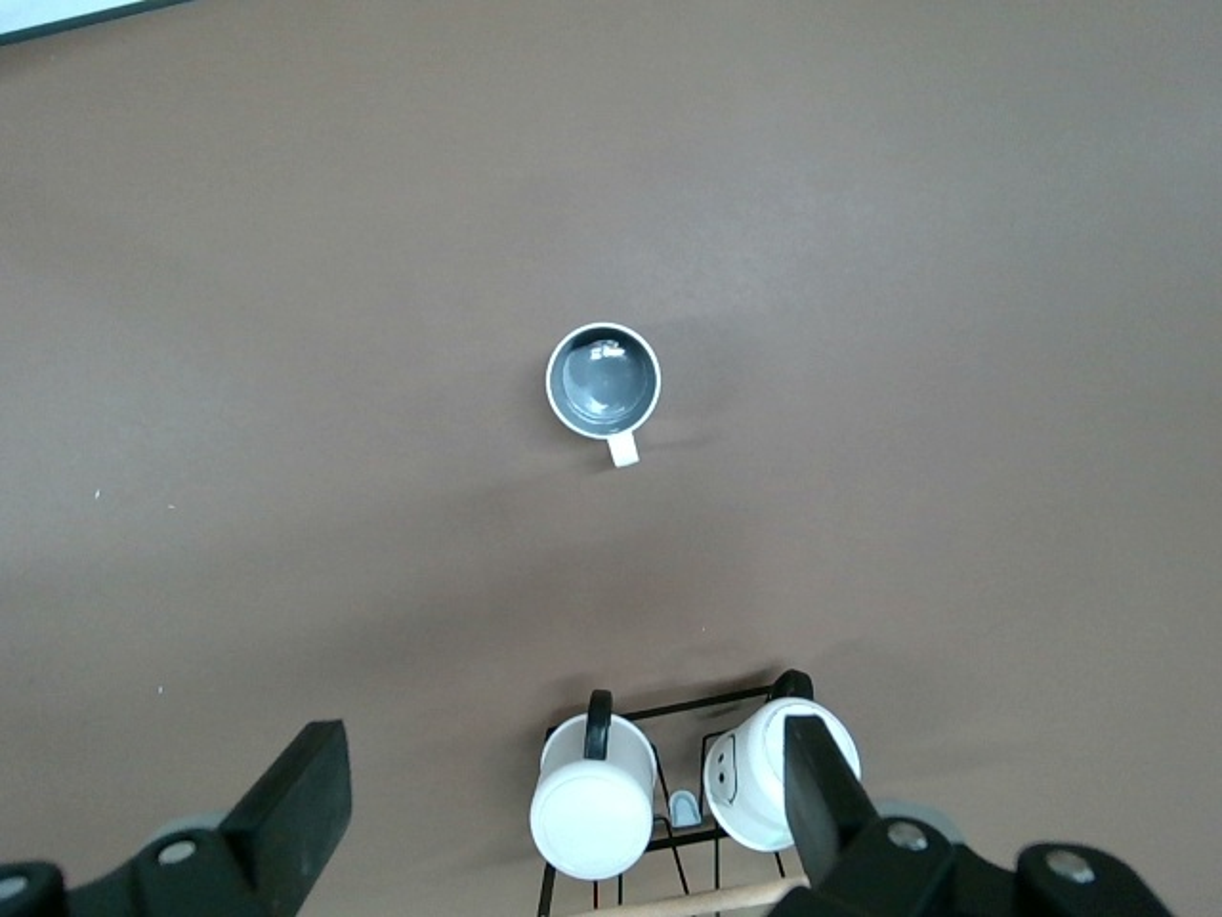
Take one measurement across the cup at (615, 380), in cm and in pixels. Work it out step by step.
Real size ~ 8.5 cm
Endpoints: (575, 430), (646, 342)
Size in the image = sqrt((646 - 575)**2 + (430 - 342)**2) = 113 px
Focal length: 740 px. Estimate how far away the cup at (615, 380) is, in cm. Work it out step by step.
Distance from the camera = focal length * real size / size in the image = 740 * 8.5 / 113 = 55.7 cm
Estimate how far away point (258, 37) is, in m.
0.583
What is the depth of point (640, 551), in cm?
64.1
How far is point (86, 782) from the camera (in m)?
0.684
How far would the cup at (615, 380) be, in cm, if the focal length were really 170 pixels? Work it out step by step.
Distance from the camera = focal length * real size / size in the image = 170 * 8.5 / 113 = 12.8 cm
